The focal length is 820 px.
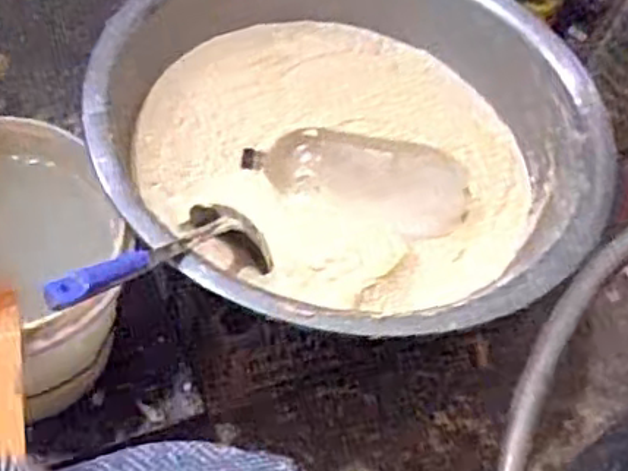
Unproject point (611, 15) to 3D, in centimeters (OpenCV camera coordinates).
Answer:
(45.0, -34.7, 138.6)

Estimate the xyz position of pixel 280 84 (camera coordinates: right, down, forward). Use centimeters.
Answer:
(-4.7, -18.4, 99.7)

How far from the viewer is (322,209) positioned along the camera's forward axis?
0.91 m

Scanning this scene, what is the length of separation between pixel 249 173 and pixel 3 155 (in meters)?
0.27

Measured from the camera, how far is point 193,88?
0.96m

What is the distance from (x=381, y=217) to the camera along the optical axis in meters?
0.92

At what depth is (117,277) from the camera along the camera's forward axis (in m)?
0.63

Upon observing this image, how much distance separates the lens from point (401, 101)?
39.89 inches

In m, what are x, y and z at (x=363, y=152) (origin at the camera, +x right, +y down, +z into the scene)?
(0.048, -0.092, 0.923)

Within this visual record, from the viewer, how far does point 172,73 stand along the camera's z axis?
38.54 inches

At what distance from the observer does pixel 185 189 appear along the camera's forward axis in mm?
906

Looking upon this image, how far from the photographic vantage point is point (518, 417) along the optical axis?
584 mm

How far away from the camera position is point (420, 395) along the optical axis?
1.09m

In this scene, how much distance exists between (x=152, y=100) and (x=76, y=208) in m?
0.16
